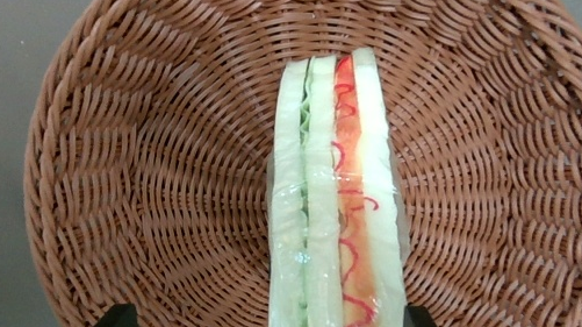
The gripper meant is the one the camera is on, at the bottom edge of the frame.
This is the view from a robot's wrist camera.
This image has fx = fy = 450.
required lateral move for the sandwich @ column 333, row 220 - Right.
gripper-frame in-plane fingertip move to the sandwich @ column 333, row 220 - Right: 2.3 centimeters and up: 2.9 centimeters.
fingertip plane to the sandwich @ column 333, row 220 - 1.8 centimeters.
